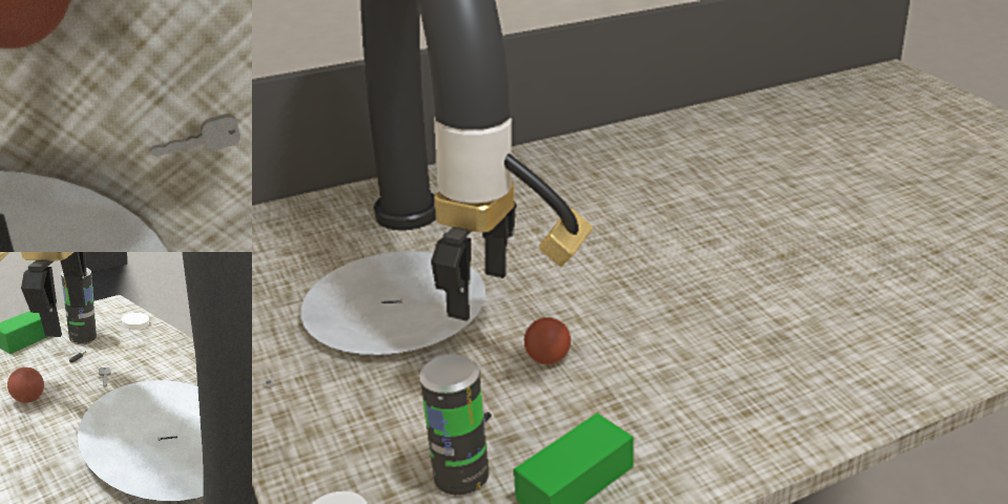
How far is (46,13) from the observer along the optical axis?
0.15m

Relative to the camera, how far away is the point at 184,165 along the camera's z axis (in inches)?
9.37

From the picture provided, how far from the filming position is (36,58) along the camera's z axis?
20.3 cm

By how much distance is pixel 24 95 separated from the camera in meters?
0.21

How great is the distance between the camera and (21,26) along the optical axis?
0.14 metres

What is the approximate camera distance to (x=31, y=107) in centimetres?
21.9
